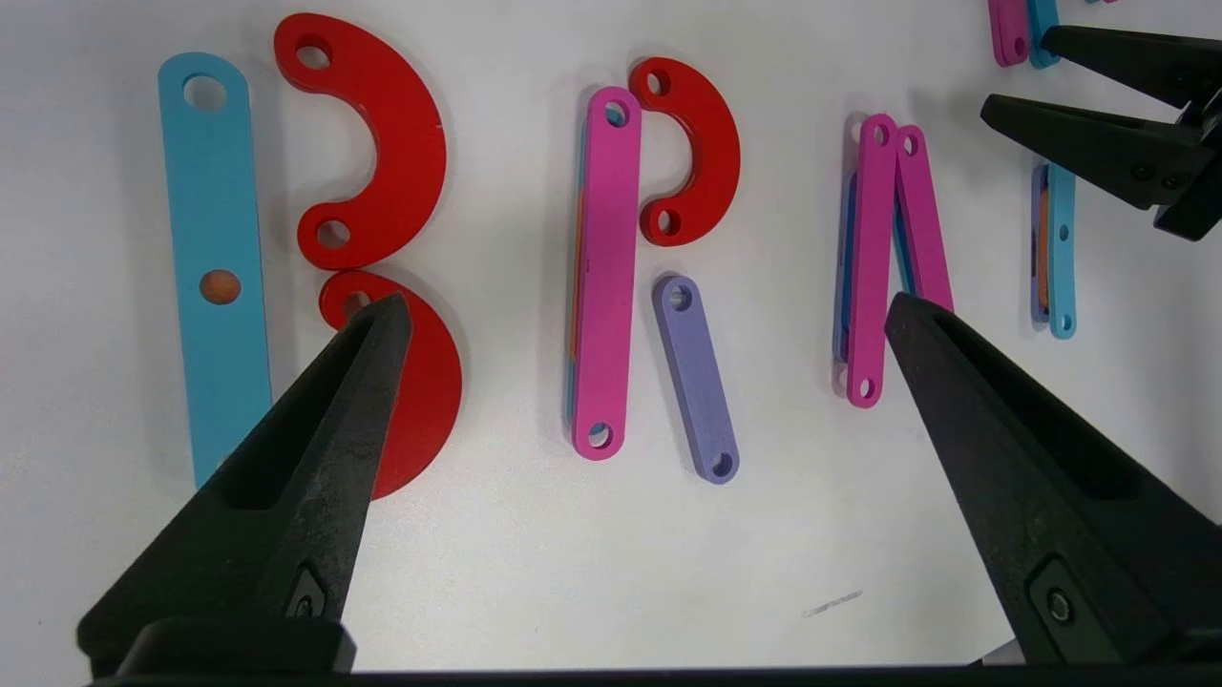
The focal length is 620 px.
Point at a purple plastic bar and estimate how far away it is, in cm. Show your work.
Location: (676, 294)
Endpoints: (671, 276), (723, 483)
Apparent size = sqrt((723 - 671)^2 + (483 - 276)^2) = 213 px
Real size: about 8.7 cm
Distance from the camera = focal length * real size / apparent size = 620 * 8.7 / 213 = 25.3 cm
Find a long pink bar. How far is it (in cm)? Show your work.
Location: (880, 144)
Endpoints: (861, 406), (881, 113)
Apparent size = sqrt((881 - 861)^2 + (406 - 113)^2) = 294 px
Real size: about 13.0 cm
Distance from the camera = focal length * real size / apparent size = 620 * 13.0 / 294 = 27.4 cm
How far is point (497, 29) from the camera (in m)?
0.20
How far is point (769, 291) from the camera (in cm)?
26.3
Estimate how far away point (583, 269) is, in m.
0.21
